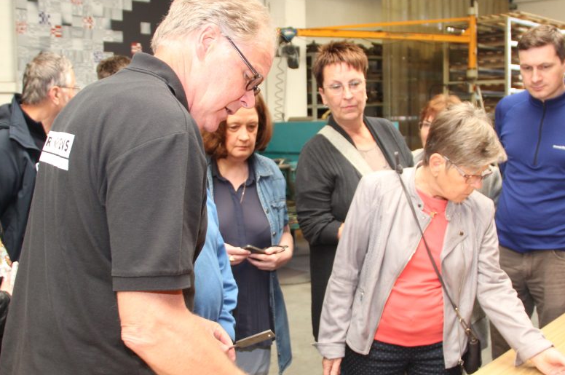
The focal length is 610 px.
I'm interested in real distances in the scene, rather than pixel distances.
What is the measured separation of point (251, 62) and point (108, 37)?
18.7 ft

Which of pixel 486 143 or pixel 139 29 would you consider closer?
pixel 486 143

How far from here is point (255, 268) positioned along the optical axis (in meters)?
2.22

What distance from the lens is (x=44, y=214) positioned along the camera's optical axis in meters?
1.05

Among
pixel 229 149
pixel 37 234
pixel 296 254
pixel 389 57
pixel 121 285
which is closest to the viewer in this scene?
pixel 121 285

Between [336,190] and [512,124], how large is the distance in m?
0.88

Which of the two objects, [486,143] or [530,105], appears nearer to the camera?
[486,143]

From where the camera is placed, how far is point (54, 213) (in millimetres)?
1011

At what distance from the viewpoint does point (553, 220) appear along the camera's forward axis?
8.09 ft

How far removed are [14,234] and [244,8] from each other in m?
1.71

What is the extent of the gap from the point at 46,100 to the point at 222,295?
4.83 ft

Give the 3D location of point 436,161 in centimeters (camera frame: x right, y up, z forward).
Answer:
(48, 8, 186)

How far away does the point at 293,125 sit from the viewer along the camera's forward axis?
644cm

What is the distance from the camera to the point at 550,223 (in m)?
2.47

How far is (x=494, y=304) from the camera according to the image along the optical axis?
188cm

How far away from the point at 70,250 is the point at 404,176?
124 centimetres

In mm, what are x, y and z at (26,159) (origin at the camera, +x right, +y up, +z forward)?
(-1019, 110, 2448)

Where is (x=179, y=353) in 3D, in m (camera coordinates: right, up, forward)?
(-0.16, -0.26, 0.93)

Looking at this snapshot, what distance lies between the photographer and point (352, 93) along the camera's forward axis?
7.96 feet

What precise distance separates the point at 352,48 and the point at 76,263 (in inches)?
69.7

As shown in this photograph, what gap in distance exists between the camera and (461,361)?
1871mm

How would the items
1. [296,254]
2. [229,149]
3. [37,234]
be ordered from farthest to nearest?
[296,254], [229,149], [37,234]
